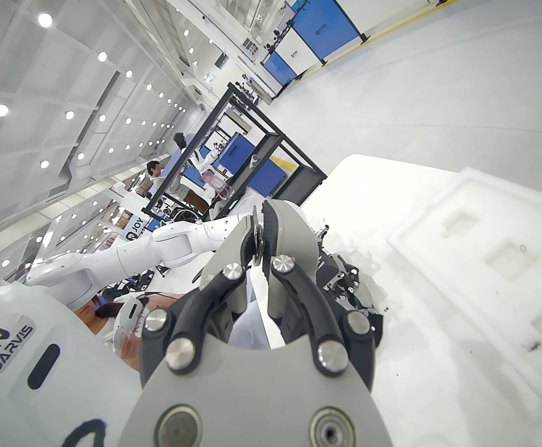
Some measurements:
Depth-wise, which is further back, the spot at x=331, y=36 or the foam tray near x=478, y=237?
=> the spot at x=331, y=36
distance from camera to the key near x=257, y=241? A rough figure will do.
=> 12 cm
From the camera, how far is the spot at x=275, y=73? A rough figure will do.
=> 570 cm
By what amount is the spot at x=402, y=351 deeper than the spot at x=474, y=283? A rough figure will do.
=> 5 cm
